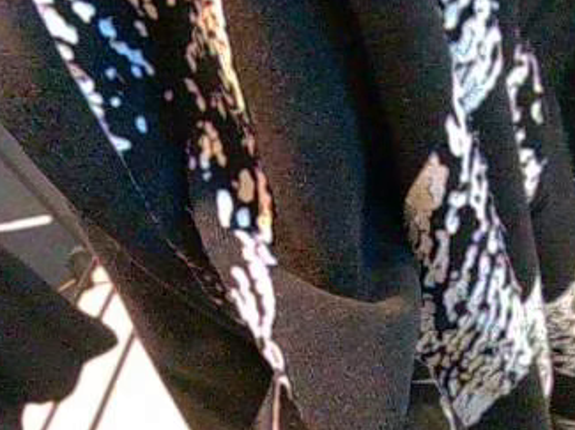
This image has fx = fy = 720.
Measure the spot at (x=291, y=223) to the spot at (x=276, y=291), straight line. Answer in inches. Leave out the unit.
0.3
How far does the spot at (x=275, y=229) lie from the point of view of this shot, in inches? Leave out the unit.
3.3
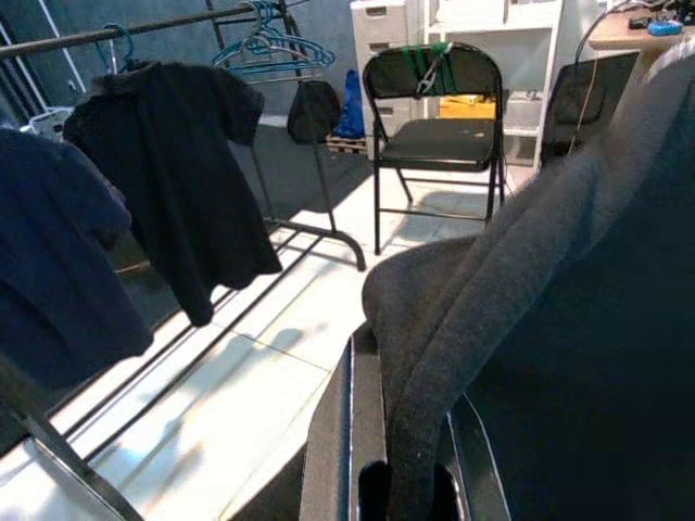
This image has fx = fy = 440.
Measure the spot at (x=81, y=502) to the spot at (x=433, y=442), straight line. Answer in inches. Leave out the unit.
48.2
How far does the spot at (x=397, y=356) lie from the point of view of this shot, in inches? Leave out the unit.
3.1
